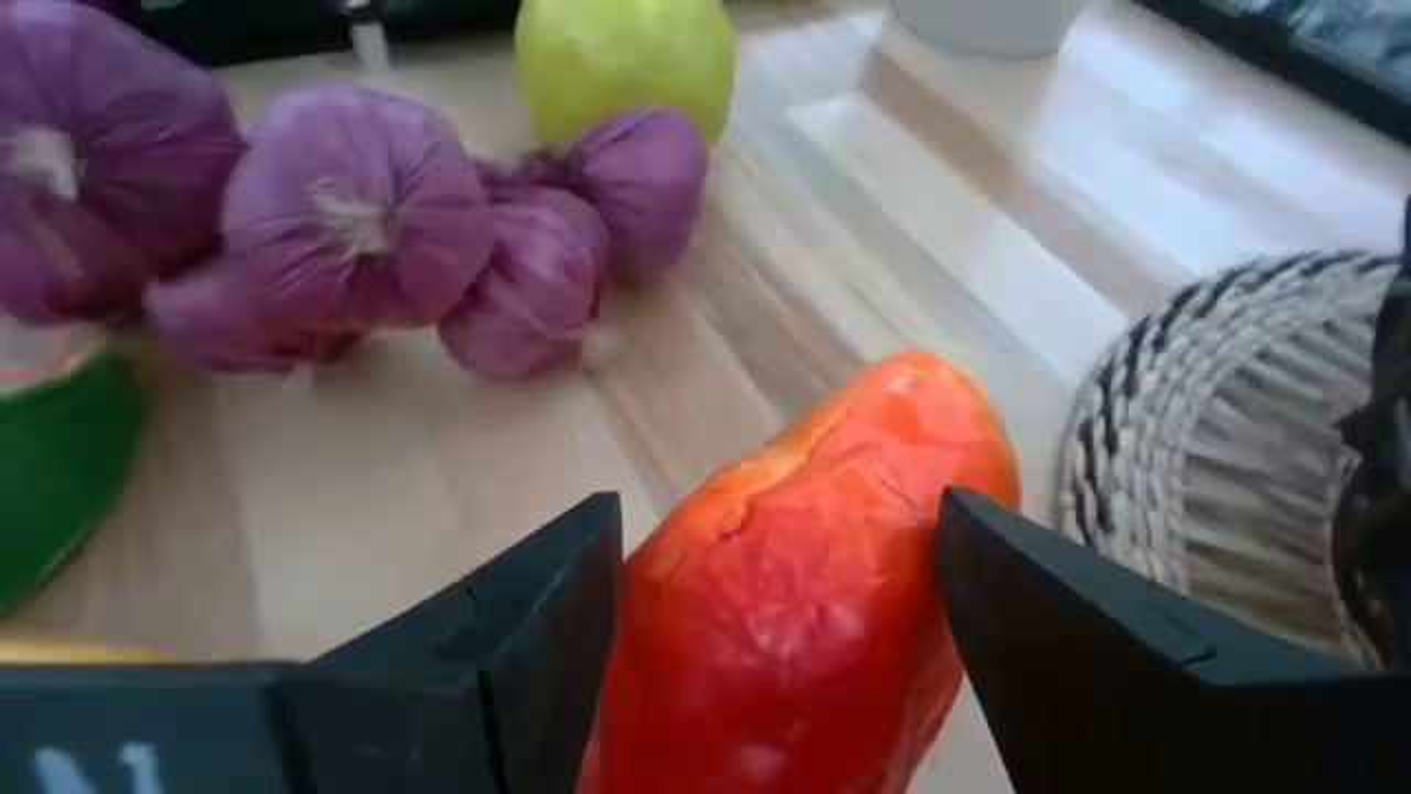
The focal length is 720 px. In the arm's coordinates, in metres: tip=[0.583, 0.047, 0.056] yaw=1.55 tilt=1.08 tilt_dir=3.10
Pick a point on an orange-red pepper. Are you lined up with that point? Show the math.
Orange-red pepper: pixel (799, 578)
Where the gripper would land, going straight down: (780, 522)
Error right in the image ≈ 0.002 m
Error up in the image ≈ -0.011 m
Image right, in the arm's axes = (cos(yaw), sin(yaw)) = (cos(1.55), sin(1.55)) = (0.021, 1.000)
Image up, in the arm's axes = (-sin(yaw), cos(yaw)) = (-1.000, 0.021)
Move = error right · image right + error up · image up = 0.002 · (0.021, 1.000) + (-0.011) · (-1.000, 0.021) = (0.011, 0.002) m
New position = tip + move = (0.583, 0.047) + (0.011, 0.002) = (0.594, 0.049) m
Length of the move = √(0.011² + 0.002²) = 0.011 m
Lined up (within 0.02 m)? 0.011 < 0.02, so yes
